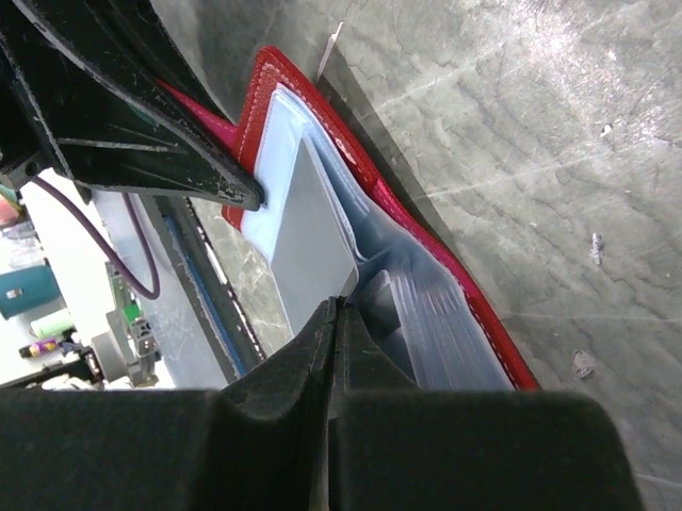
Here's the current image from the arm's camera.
**Question:** What's the distance from my viewpoint to point (155, 51)? (Unit: cm) Just the number.
**Answer:** 17.3

**Question:** How far is point (3, 244) from where the picture was taken? (Unit: cm) Just the number.
**Answer:** 264.8

**Question:** Point (147, 182) and point (598, 68): which is further from the camera?
**Answer:** point (147, 182)

**Question:** depth of point (434, 191)
(Unit: cm) Just the number.
**Answer:** 13.0

